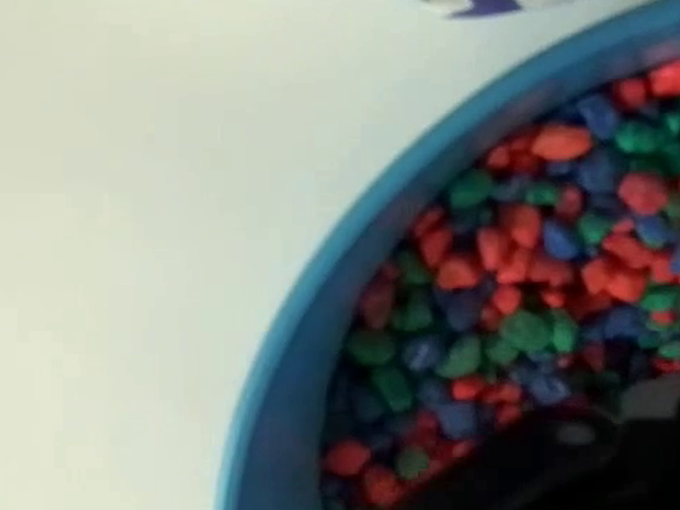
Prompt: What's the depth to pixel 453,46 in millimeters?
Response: 194 millimeters

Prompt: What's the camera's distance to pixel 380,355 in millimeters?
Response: 169 millimeters

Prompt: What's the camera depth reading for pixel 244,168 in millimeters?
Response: 203 millimeters

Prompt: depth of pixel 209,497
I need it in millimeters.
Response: 227 millimeters

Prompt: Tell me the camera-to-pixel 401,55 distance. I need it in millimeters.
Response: 195 millimeters

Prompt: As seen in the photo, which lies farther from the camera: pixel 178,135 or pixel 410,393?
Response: pixel 178,135

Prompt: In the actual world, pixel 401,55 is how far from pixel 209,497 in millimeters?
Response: 100 millimeters

